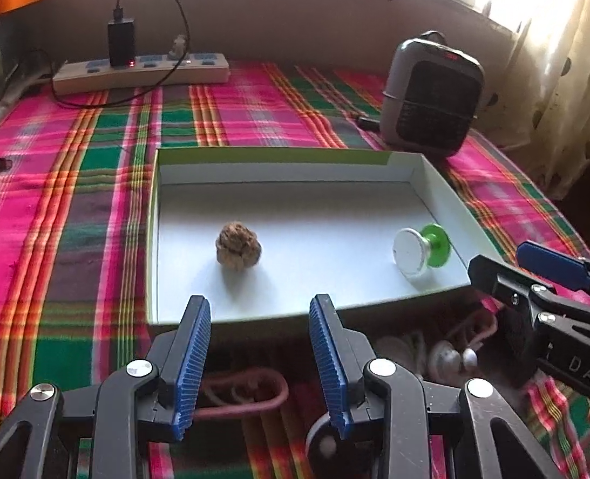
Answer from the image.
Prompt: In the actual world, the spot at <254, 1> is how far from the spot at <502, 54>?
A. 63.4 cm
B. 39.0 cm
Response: A

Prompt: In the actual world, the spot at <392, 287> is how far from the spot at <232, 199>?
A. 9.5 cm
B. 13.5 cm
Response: B

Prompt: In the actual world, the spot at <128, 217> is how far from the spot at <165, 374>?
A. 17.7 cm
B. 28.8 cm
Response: A

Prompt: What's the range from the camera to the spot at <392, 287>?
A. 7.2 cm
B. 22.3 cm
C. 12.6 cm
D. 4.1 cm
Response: B

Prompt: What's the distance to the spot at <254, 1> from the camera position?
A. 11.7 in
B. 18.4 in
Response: B

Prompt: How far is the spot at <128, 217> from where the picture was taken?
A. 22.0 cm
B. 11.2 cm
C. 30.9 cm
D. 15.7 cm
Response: A

